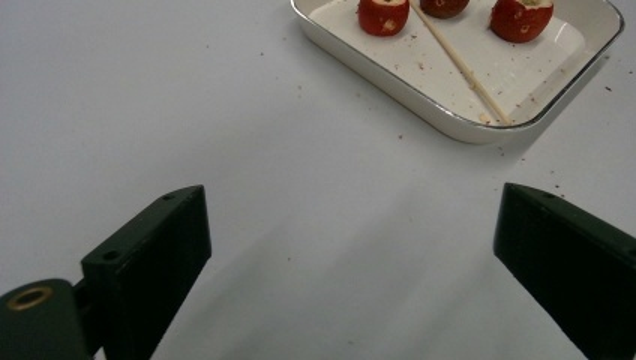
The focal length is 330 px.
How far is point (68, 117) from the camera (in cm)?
15.6
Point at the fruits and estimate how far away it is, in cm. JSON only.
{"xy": [383, 17], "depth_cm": 18.0}
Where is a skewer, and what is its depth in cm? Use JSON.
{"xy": [464, 69], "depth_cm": 17.6}
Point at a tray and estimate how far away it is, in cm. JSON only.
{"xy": [450, 125], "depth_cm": 14.3}
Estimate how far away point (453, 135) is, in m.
0.151
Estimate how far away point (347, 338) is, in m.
0.108
